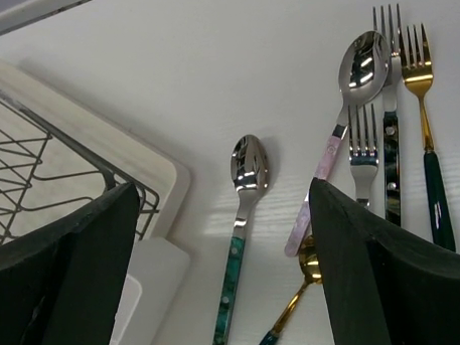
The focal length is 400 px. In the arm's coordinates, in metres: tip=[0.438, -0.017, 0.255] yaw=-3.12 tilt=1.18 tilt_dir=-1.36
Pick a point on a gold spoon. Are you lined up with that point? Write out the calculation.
Gold spoon: pixel (308, 259)
Spot straight below the gripper: (343, 218)
Offset right in the picture ≈ -0.032 m
Offset up in the picture ≈ -0.033 m
Picture right, in the arm's axes = (cos(yaw), sin(yaw)) = (cos(-3.12), sin(-3.12)) = (-1.000, -0.022)
Picture up, in the arm's axes = (-sin(yaw), cos(yaw)) = (0.022, -1.000)
Move = offset right × picture right + offset up × picture up = -0.032 × (-1.000, -0.022) + (-0.033) × (0.022, -1.000) = (0.031, 0.034) m
Goal = tip + move = (0.438, -0.017) + (0.031, 0.034) = (0.469, 0.017) m
Distance to move = √(0.031² + 0.034²) = 0.046 m
Lined up (within 0.02 m)? 0.046 ≥ 0.02, so no
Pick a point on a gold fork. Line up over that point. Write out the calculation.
Gold fork: pixel (418, 64)
Spot straight below the gripper: (343, 218)
Offset right in the picture ≈ 0.075 m
Offset up in the picture ≈ 0.121 m
Picture right, in the arm's axes = (cos(yaw), sin(yaw)) = (cos(-3.12), sin(-3.12)) = (-1.000, -0.022)
Picture up, in the arm's axes = (-sin(yaw), cos(yaw)) = (0.022, -1.000)
Move = offset right × picture right + offset up × picture up = 0.075 × (-1.000, -0.022) + 0.121 × (0.022, -1.000) = (-0.072, -0.123) m
Goal = tip + move = (0.438, -0.017) + (-0.072, -0.123) = (0.366, -0.140) m
Distance to move = √((-0.072)² + (-0.123)²) = 0.143 m
Lined up to begin with (within 0.02 m)? 0.143 ≥ 0.02, so no
